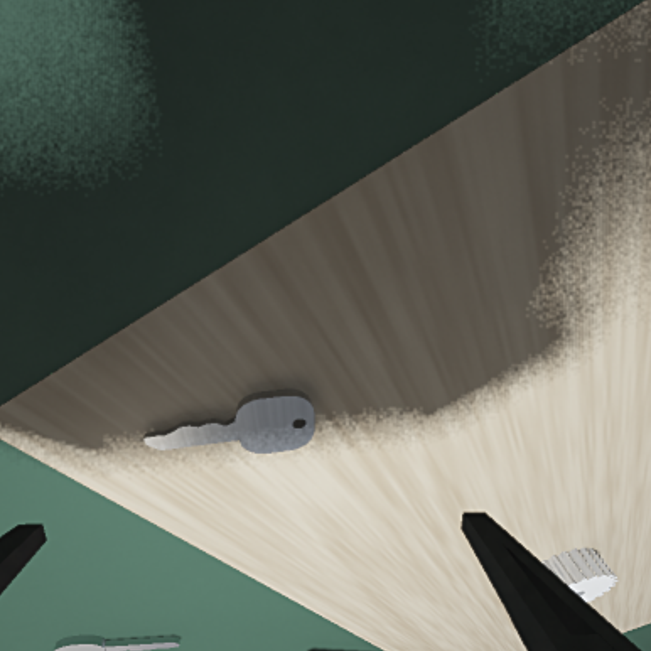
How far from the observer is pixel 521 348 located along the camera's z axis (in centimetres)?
10.5

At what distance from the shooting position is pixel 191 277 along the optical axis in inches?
3.03

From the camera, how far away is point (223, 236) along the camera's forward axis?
0.074m

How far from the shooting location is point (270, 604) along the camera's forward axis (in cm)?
16.0

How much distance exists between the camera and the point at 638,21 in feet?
0.233

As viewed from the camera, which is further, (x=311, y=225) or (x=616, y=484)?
(x=616, y=484)

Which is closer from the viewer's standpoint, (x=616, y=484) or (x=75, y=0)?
(x=75, y=0)

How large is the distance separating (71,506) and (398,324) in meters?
0.113

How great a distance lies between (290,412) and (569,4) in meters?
0.097

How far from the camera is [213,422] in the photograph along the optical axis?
94mm

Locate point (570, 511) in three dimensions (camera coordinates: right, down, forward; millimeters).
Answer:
(118, 91, 165)

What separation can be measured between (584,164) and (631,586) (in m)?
0.324

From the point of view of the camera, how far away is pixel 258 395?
0.093m

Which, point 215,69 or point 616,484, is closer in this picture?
point 215,69

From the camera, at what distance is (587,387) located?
120mm

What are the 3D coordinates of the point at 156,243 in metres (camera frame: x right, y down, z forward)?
(-0.034, -0.016, 0.072)

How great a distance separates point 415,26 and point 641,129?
5.3 centimetres
